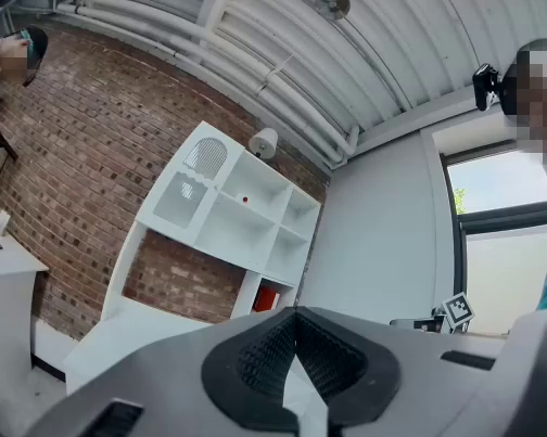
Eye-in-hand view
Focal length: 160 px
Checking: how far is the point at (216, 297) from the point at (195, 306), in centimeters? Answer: Approx. 15.2 centimeters.
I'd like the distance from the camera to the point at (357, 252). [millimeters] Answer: Approx. 1146 millimeters.
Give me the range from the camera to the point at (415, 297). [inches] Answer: Approx. 25.6 inches.
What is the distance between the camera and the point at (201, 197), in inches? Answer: Approx. 32.7 inches.
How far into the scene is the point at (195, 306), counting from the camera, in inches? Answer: Approx. 38.6 inches.
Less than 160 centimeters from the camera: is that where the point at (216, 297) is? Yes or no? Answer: Yes.
